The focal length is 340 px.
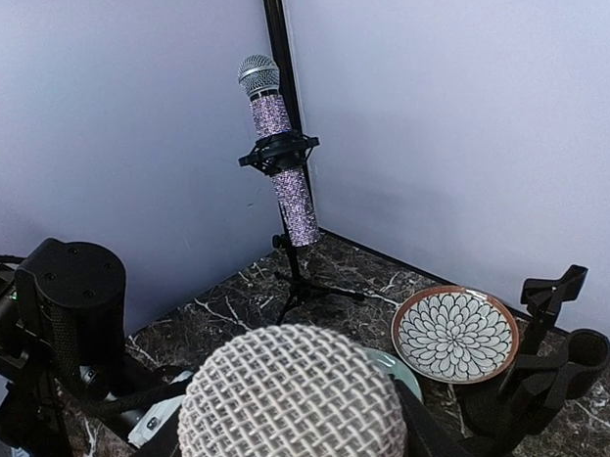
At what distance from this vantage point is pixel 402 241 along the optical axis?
69.1 centimetres

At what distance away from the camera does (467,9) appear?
0.381 meters

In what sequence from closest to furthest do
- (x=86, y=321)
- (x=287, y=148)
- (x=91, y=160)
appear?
1. (x=86, y=321)
2. (x=287, y=148)
3. (x=91, y=160)

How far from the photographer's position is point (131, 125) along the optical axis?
0.543 metres

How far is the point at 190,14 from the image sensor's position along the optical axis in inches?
21.25

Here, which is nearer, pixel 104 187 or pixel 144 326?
pixel 104 187

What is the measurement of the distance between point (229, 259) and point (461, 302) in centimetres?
51.9

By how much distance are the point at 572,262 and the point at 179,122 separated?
2.446 ft

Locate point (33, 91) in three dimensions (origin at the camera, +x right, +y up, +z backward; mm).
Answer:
(-452, 229, -399)

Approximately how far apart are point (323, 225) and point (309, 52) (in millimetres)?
435

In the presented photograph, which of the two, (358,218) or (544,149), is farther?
(358,218)

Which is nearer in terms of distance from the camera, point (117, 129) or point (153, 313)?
point (117, 129)

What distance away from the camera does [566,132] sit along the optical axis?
0.357 m

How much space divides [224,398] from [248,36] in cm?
74.4

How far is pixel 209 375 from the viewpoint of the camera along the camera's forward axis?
0.061 meters

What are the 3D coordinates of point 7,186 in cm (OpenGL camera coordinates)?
(-50.6, 7.1, -41.1)

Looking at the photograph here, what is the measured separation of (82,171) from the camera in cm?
50.4

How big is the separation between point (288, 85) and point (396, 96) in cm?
27.7

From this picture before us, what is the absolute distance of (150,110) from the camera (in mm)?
558

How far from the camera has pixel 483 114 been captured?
44.7 cm

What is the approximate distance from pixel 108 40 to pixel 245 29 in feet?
0.967

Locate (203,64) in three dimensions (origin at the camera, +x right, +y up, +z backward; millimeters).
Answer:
(-203, 330, -597)

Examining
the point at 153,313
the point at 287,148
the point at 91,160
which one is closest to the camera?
the point at 287,148
